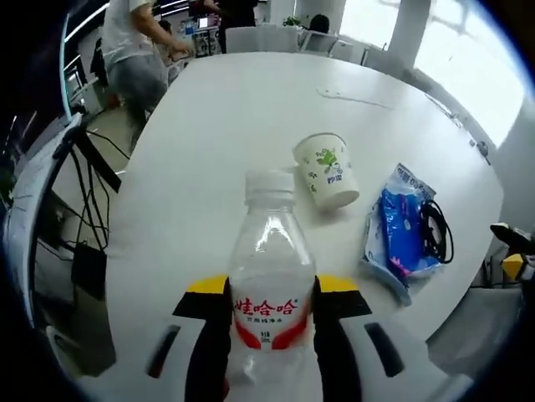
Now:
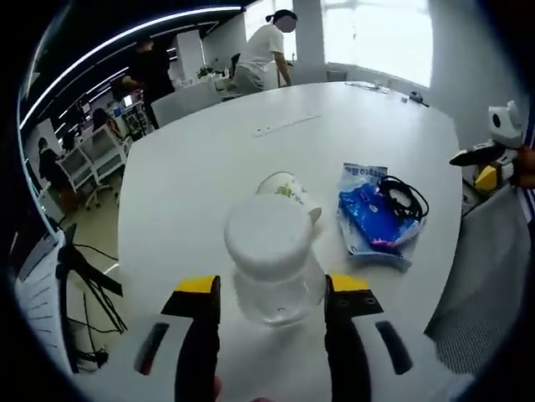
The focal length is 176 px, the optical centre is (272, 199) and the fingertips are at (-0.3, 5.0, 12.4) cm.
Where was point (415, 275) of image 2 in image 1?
[407, 317]
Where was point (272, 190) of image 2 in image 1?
[315, 149]
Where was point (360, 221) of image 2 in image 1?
[390, 230]
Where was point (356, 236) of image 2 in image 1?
[379, 243]
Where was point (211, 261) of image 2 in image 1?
[222, 200]
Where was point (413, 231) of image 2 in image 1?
[430, 272]
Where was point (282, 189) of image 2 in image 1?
[326, 153]
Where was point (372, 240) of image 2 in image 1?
[391, 257]
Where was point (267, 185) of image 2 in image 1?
[312, 142]
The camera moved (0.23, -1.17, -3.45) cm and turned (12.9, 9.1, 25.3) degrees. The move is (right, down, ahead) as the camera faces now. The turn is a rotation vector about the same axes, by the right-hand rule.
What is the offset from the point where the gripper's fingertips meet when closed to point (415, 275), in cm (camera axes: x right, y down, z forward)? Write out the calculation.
Match in image 1: (407, 317)
Lens distortion: too large to triangulate
Depth ≈ 17.8 cm
Right of the camera ≈ 21.0 cm
Down from the camera ≈ 11.3 cm
From the fingertips = (right, down, depth) - fingertips = (21.0, 11.3, 17.8) - (-0.3, 5.0, 12.4) = (21.3, 6.3, 5.4) cm
Between the fingers? no
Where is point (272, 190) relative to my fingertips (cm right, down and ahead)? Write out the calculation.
Match in image 1: (315, 149)
Lens distortion: small
Corrected for the turn = (315, 149) rotated by (-12.9, -9.1, -25.3) degrees = (270, 183)
Shift in y = 183 - 190 = -7 px, too small to triangulate
Depth ≈ 24.5 cm
Right of the camera = (x - centre x) × depth / focal length = (272 - 272) × 24.5 / 176 = 0.0 cm
Down from the camera = (y - centre y) × depth / focal length = (190 - 199) × 24.5 / 176 = -1.3 cm
From the fingertips = (right, down, depth) - fingertips = (0.0, -1.3, 24.5) - (-0.3, 5.0, 12.4) = (0.3, -6.3, 12.1) cm
Between the fingers? no
